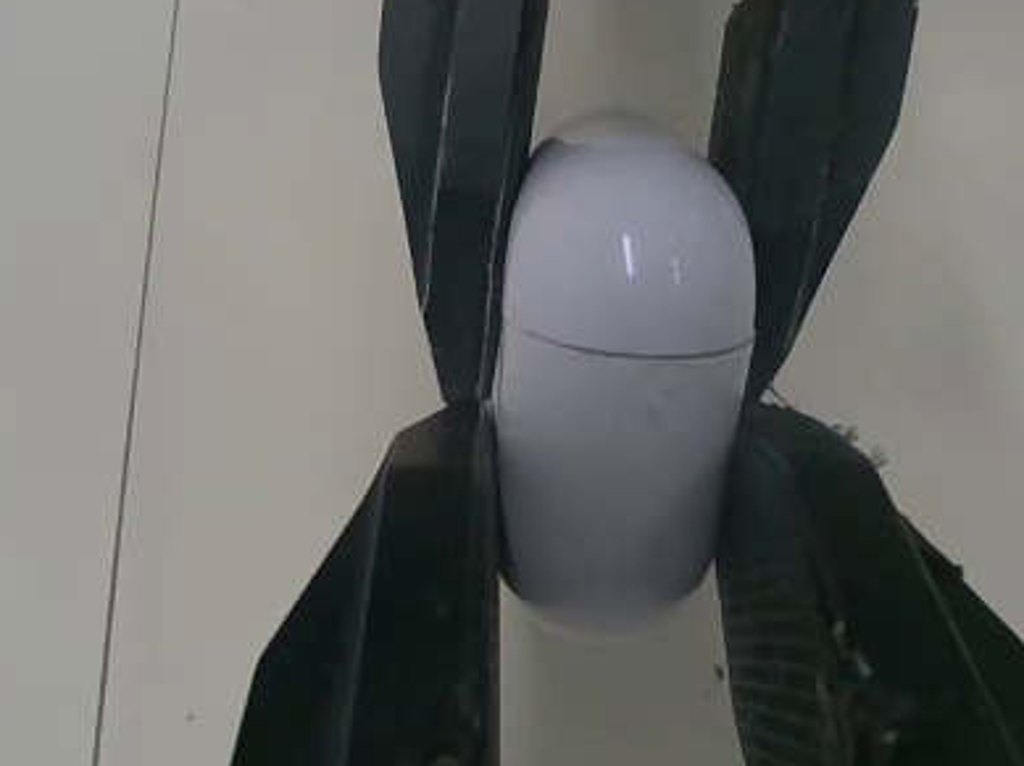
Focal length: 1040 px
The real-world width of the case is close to 20 millimeters.
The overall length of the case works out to 41 millimeters.
